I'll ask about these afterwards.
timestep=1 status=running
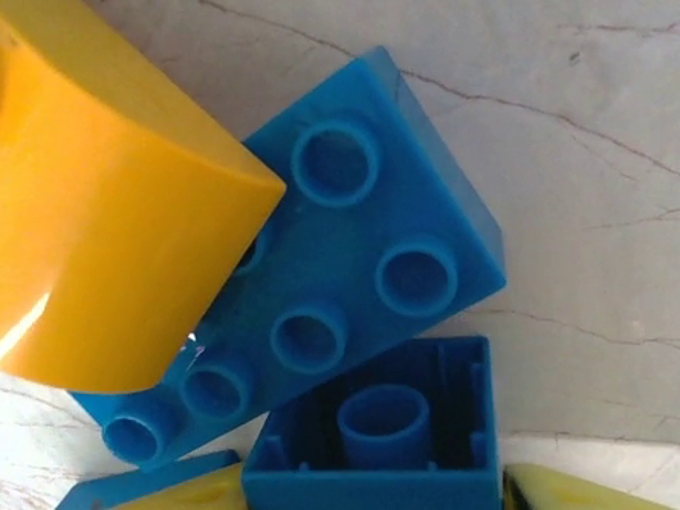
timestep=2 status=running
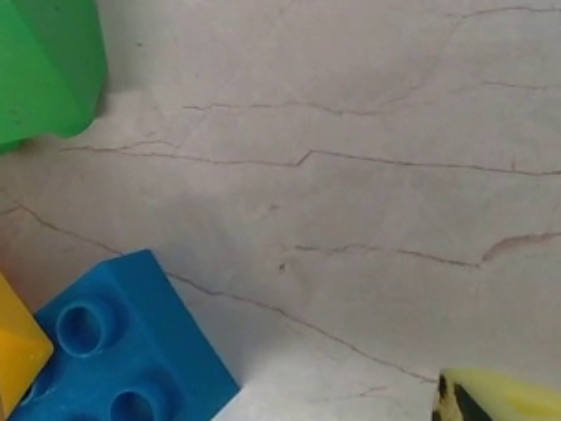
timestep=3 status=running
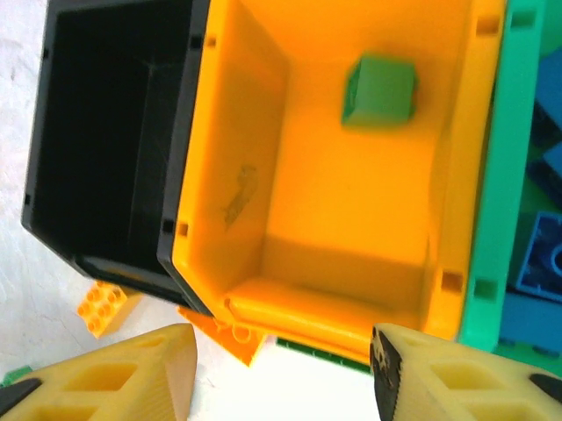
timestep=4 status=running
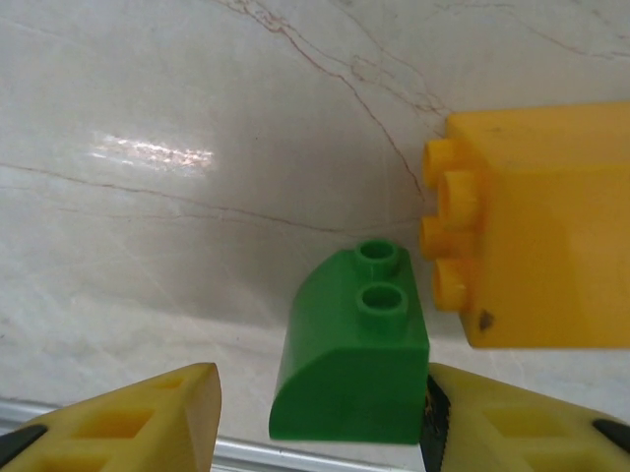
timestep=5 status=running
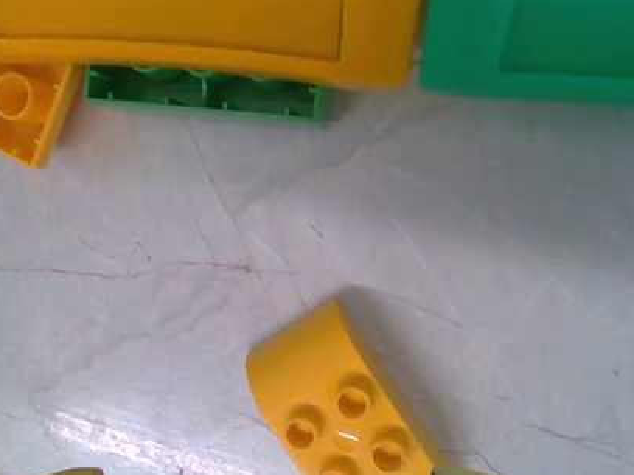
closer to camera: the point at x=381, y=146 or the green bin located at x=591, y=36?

The green bin located at x=591, y=36

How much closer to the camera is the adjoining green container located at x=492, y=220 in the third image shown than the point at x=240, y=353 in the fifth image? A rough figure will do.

0.07 m

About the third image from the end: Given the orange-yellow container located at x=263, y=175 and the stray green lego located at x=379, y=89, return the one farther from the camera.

The orange-yellow container

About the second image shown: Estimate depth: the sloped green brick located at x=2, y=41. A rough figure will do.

0.11 m

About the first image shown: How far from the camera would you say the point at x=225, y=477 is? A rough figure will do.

0.08 m

